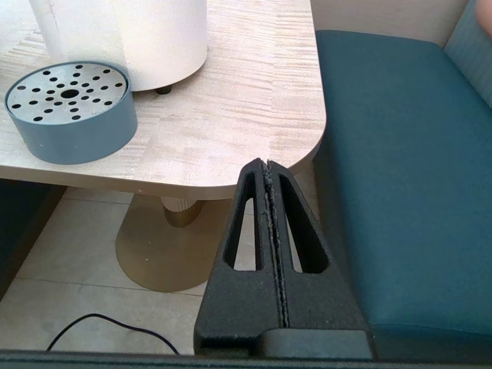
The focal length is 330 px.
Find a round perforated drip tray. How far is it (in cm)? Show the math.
Pixel: (69, 100)
Edge pixels: (15, 124), (131, 101)
Apparent size = √((131 − 15)² + (124 − 101)²) = 118 px
Actual size ≈ 11.0 cm
Depth = focal length × actual size / apparent size = 330 × 11.0 / 118 = 30.8 cm
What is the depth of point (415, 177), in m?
0.76
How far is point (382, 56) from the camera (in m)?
1.18
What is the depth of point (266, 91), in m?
0.44
